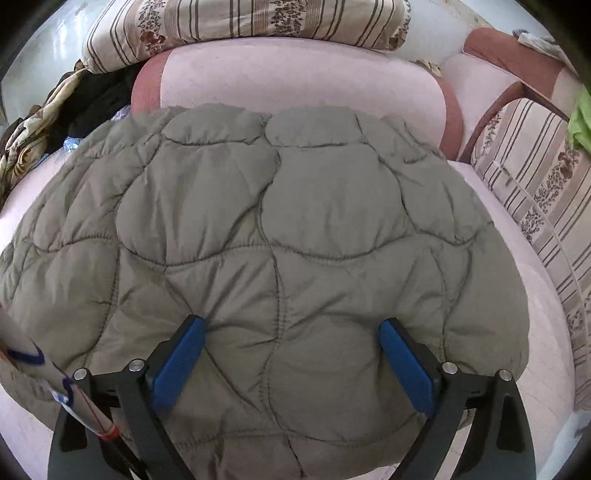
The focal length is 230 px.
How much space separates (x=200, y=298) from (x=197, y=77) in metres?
0.414

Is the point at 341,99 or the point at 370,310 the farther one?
the point at 341,99

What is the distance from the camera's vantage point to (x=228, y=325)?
4.24 inches

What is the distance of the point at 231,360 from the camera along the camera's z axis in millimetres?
99

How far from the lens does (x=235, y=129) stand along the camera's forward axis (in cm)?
15.6

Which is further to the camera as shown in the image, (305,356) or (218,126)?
(218,126)

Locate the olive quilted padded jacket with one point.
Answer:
[280, 236]

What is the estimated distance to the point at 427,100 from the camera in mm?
364

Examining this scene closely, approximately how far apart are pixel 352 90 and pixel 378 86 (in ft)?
0.203

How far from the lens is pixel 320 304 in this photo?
0.368 feet

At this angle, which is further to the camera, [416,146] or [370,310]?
[416,146]

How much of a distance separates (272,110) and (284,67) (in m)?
0.093

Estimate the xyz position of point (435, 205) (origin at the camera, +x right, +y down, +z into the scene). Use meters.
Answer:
(0.107, -0.034, 0.142)

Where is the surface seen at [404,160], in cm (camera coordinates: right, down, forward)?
(9.6, -7.8, 16.7)

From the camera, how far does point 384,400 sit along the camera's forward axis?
9.2cm

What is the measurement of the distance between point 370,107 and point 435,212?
0.354 meters

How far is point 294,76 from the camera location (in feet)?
1.066

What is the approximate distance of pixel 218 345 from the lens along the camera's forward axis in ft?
0.336
